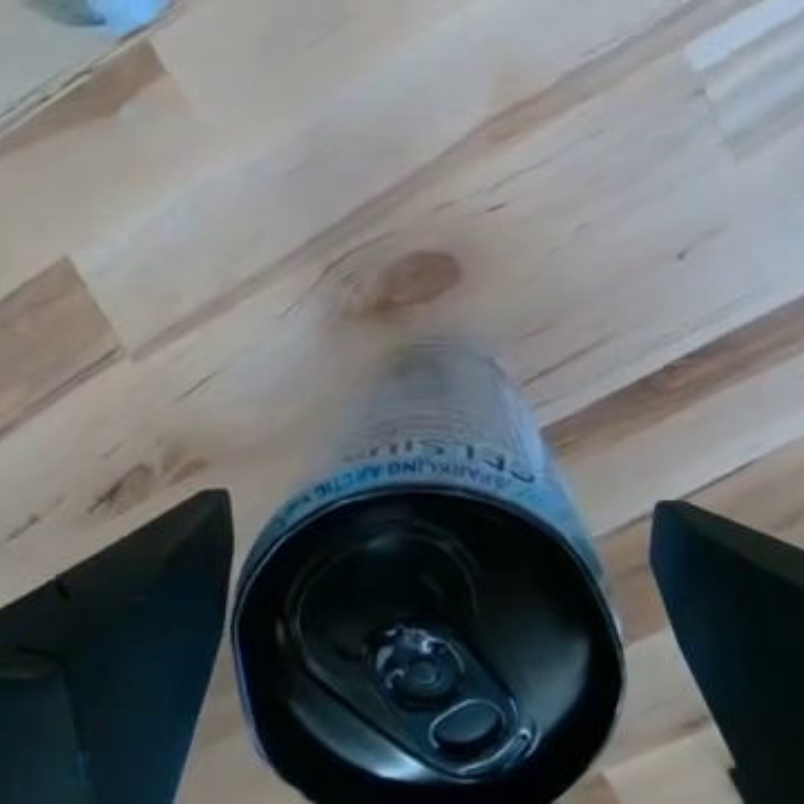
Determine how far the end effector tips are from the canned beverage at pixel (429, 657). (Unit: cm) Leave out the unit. 2.0
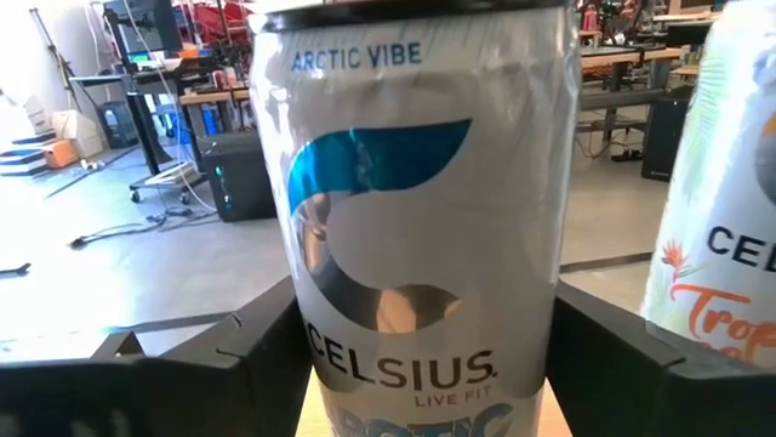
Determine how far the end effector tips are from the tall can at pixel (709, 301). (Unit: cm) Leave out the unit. 7.5
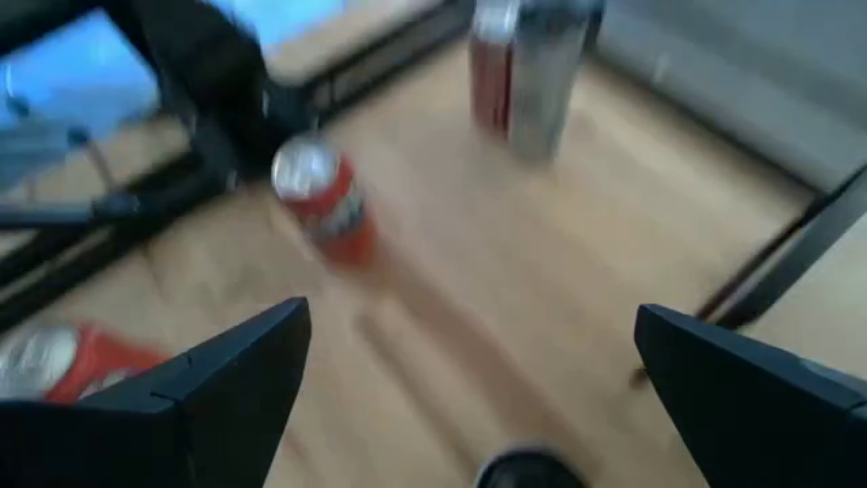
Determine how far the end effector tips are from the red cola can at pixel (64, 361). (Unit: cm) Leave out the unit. 31.6
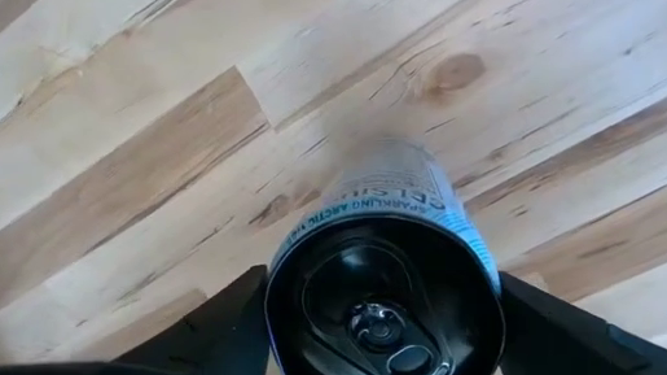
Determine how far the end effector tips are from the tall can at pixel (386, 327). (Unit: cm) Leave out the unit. 1.8
